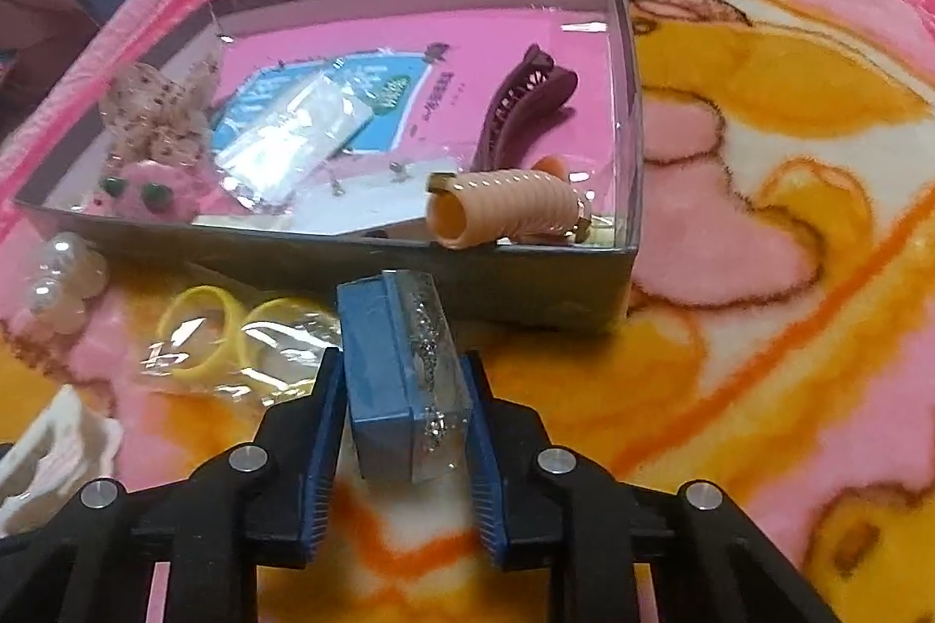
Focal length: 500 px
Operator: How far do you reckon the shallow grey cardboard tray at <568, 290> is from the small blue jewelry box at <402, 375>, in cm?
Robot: around 5.4 centimeters
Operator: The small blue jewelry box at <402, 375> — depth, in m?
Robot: around 0.100 meters
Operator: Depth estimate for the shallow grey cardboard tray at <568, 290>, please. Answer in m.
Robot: around 0.127 meters
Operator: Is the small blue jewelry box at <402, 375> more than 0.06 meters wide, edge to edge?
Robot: nope
